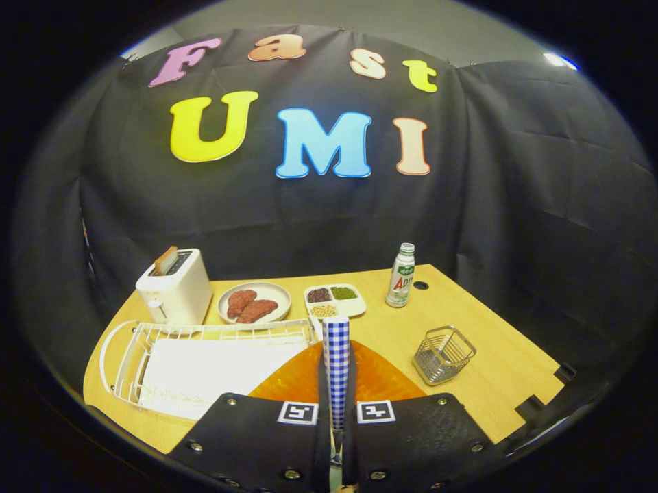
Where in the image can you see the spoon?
(336,363)

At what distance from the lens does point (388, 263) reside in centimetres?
95.4

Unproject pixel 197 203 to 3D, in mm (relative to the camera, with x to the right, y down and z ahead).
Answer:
(-457, -173, 670)

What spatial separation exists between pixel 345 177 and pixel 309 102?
380 mm

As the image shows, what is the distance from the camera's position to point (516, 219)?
2.294ft

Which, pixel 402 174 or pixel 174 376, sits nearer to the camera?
pixel 174 376

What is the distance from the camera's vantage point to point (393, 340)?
0.45 m

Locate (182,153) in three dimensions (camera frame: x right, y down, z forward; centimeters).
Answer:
(-52.1, -38.3, 60.2)

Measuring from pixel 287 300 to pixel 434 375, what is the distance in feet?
1.34

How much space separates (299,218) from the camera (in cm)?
79.8

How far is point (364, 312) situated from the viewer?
1.808 feet

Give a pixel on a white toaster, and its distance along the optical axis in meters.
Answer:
[175, 287], 0.375 meters

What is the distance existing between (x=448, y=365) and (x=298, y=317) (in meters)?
0.36

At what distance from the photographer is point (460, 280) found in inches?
38.12

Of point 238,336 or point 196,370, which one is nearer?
point 196,370

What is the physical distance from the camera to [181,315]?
1.271 ft

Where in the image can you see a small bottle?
(401, 276)

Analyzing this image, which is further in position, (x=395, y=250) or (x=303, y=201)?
(x=395, y=250)

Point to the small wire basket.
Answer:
[443,353]

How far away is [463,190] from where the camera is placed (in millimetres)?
939

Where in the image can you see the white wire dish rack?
(130,349)

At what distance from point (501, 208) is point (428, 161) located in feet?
1.34

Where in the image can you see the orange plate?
[377, 376]
